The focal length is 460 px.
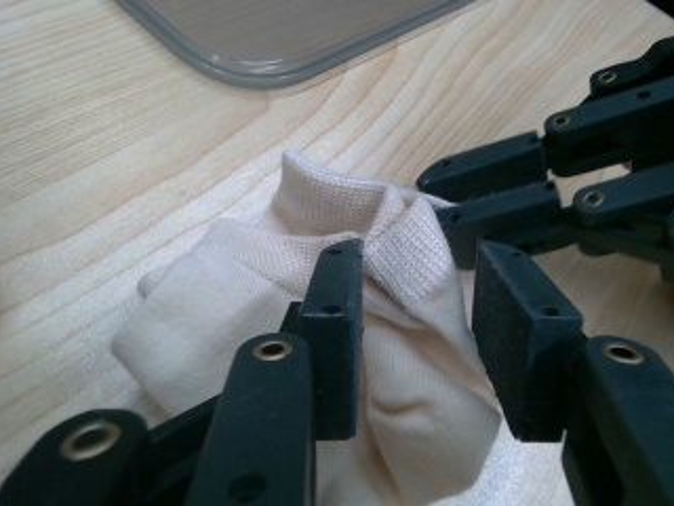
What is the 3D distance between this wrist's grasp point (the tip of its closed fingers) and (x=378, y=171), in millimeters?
80

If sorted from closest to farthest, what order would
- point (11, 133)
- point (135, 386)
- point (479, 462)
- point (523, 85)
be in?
point (479, 462) < point (135, 386) < point (11, 133) < point (523, 85)

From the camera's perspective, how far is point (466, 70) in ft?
0.76

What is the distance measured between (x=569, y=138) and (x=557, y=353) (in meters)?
0.09

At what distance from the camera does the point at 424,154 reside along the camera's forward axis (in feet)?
0.63

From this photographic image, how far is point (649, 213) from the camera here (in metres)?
0.11

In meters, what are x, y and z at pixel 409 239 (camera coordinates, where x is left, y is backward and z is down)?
(-0.016, -0.099, -0.003)

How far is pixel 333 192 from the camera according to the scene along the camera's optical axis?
4.45 inches

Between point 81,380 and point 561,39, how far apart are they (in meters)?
0.31

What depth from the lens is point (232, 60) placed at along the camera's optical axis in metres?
0.19

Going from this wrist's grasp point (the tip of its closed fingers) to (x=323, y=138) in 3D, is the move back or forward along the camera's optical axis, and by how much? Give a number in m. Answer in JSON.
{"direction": "forward", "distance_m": 0.073}

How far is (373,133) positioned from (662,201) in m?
0.12

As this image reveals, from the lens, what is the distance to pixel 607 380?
59mm

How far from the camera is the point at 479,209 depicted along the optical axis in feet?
0.42

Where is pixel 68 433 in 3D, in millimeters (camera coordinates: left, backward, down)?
(32, -58, 22)

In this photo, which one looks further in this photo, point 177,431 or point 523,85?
point 523,85

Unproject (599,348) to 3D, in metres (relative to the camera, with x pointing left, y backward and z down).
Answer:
(-0.040, -0.066, 0.015)

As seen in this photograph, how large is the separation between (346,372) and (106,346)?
0.08 metres

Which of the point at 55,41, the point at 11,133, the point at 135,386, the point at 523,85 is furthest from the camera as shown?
the point at 523,85

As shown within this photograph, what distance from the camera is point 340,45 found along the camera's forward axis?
21.5cm

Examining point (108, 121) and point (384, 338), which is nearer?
point (384, 338)

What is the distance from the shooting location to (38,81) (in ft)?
0.55

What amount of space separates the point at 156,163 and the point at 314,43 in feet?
0.32

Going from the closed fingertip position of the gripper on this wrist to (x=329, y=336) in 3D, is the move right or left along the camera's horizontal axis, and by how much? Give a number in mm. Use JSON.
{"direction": "left", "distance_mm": 20}

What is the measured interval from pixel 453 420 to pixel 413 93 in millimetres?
165

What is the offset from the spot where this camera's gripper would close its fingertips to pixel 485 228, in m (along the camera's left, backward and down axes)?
(-0.023, -0.014, -0.014)
